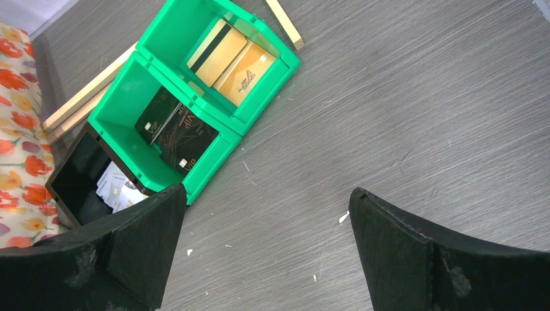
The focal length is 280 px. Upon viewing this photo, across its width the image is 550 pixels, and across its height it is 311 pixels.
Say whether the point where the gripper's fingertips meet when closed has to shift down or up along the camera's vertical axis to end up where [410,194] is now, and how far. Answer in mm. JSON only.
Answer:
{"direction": "down", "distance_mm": 24}

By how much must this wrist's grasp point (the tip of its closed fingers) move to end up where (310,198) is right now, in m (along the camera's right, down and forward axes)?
(0.053, 0.033, 0.211)

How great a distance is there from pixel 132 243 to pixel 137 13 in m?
0.501

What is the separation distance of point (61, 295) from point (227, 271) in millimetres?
350

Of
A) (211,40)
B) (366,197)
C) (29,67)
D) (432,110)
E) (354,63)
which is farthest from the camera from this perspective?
(29,67)

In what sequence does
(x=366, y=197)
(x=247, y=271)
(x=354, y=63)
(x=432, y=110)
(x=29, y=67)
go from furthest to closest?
(x=29, y=67) > (x=247, y=271) > (x=354, y=63) > (x=432, y=110) > (x=366, y=197)

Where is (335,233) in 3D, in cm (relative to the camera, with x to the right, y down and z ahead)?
(7.9, 9.3, 34.8)

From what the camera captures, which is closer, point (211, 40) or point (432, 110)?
point (432, 110)

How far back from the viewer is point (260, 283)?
0.373m

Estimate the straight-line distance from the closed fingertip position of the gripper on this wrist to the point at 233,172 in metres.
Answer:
0.253

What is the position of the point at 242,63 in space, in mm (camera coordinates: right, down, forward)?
(-42, -135, 397)

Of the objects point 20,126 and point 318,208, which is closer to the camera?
point 318,208

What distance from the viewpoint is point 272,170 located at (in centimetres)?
38.0

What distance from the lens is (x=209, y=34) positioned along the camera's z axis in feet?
1.345

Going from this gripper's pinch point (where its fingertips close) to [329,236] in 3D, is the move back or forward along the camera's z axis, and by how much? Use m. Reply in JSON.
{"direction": "forward", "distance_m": 0.200}

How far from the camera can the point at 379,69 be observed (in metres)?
0.347

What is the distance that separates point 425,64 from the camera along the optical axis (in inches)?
13.04

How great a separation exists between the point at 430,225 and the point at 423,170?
264 millimetres

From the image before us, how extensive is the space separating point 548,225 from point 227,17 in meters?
0.436

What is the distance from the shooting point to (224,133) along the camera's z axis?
0.352m

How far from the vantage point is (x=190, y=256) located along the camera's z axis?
1.341 feet

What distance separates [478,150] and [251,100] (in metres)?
0.265

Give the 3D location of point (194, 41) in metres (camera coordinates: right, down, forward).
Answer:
(-0.116, -0.176, 0.419)

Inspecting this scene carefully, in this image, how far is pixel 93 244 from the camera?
0.074 meters

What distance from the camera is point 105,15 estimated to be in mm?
494

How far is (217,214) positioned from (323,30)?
293 millimetres

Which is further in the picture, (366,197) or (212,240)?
(212,240)
